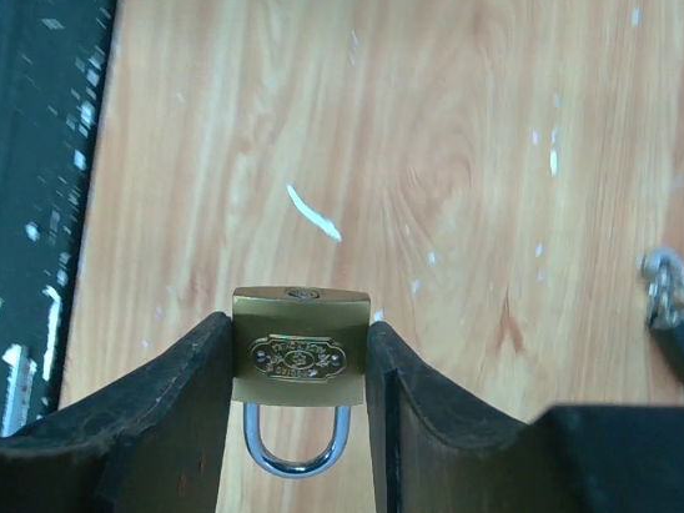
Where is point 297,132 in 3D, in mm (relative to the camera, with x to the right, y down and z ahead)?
(-21, -57, 247)

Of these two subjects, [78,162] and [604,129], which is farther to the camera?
[78,162]

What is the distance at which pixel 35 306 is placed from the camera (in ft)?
0.843

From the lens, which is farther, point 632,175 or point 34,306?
point 34,306

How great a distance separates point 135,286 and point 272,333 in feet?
0.468

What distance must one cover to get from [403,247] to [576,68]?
10.7cm

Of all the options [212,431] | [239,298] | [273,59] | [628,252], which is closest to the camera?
[212,431]

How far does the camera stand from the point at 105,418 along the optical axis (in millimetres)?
71

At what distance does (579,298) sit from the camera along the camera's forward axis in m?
0.230

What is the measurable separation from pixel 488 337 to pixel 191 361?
163mm

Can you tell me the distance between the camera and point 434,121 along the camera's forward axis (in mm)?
240

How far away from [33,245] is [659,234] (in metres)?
0.288

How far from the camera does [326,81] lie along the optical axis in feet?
0.809

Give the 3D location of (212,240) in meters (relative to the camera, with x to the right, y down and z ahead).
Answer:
(-0.061, -0.008, 0.248)

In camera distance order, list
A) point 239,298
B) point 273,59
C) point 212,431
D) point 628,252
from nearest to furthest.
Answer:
point 212,431 < point 239,298 < point 628,252 < point 273,59

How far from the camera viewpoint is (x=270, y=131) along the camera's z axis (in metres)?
0.248

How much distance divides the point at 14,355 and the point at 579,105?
28.9cm

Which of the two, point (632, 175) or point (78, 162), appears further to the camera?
point (78, 162)

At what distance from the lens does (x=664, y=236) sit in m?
0.227

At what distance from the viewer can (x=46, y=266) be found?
25.8 centimetres

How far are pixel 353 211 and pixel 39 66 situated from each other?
176 millimetres

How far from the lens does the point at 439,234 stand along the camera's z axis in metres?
0.237

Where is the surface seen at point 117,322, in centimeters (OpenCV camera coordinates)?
(-10.8, 3.2, 25.2)
